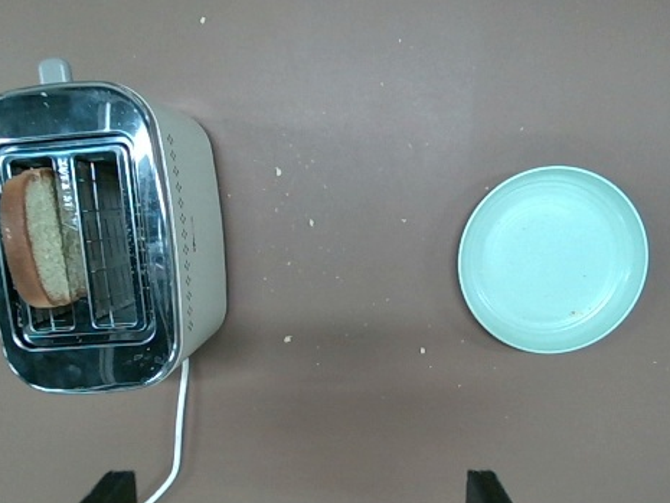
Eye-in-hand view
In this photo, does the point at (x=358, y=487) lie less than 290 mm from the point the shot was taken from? No.
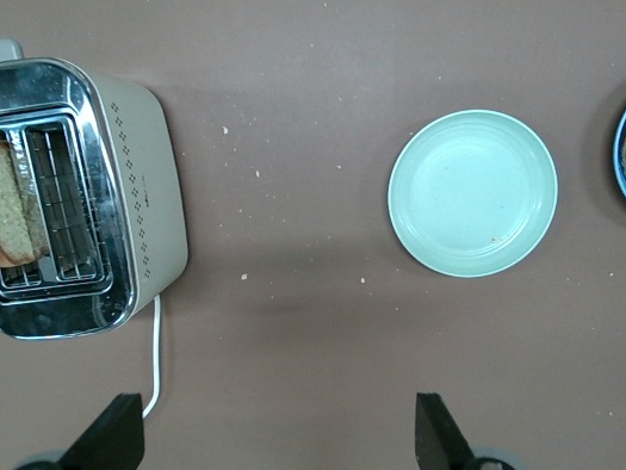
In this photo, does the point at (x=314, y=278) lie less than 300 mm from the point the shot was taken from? No.
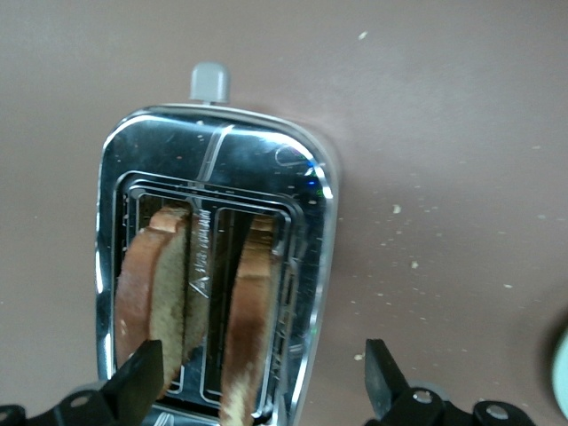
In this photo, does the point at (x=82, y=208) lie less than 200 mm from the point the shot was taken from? No.
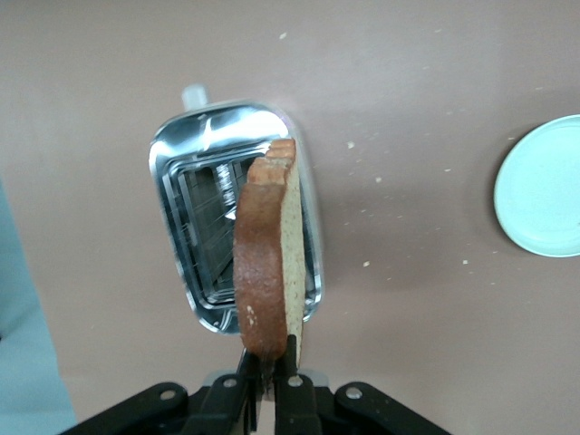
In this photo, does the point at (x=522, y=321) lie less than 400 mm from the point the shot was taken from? No.
